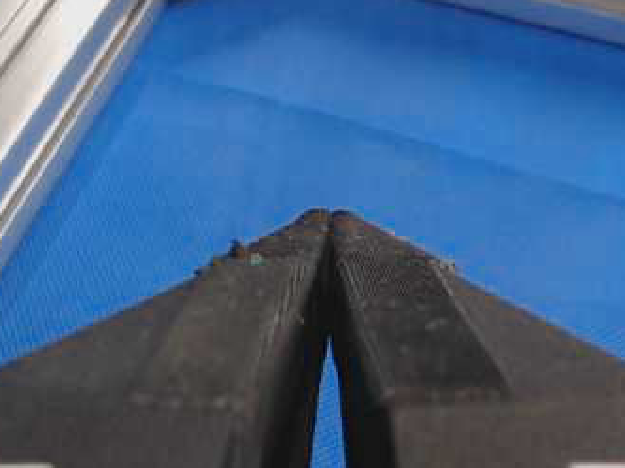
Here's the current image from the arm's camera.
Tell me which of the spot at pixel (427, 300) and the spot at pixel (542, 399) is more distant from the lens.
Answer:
The spot at pixel (427, 300).
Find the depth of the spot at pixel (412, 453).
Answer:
6.9 cm.
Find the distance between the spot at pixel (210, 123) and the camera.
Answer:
29.8 cm.
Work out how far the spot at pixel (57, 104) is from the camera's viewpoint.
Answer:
28.1 cm.
